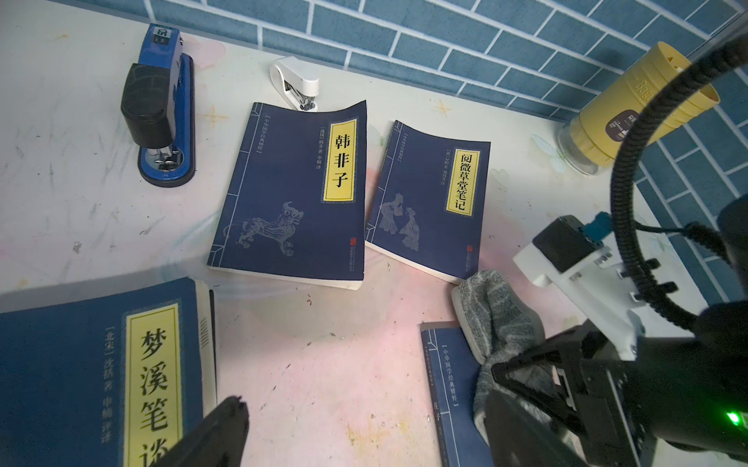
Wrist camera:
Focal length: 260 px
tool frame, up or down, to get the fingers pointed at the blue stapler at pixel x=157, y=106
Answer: up
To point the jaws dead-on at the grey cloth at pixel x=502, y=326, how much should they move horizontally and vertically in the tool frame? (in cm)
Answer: right: 13.1 centimeters, then down: 8.7 centimeters
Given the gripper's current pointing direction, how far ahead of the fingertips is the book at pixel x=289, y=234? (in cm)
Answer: 15.5 centimeters
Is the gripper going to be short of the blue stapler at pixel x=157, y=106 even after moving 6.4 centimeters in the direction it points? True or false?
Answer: true
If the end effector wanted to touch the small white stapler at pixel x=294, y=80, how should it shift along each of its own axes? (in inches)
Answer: left: 3.0 inches, then up: 4.4 inches, then forward: 10.6 inches
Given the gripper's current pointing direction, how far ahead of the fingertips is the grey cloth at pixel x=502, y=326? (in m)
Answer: 0.130 meters
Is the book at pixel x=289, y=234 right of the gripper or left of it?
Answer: left
